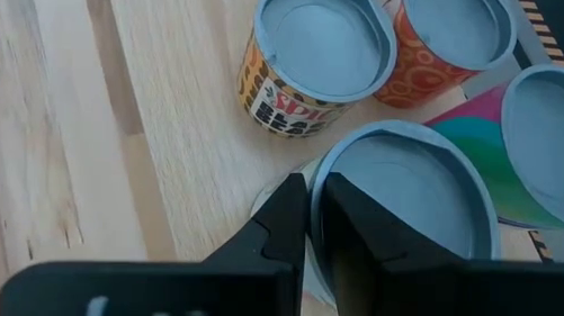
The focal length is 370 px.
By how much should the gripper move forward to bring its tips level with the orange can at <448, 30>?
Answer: 8.8 cm
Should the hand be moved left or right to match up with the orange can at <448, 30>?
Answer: Right
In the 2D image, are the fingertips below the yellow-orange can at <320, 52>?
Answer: Yes
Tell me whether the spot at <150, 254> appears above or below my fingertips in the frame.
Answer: Below
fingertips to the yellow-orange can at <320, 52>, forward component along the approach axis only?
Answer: 6.4 cm
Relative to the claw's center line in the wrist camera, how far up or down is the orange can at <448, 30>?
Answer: Up 3.9 cm
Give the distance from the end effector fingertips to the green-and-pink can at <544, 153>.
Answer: 9.1 cm
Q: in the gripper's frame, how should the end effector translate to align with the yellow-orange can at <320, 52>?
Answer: Right 0.7 cm / up 3.2 cm
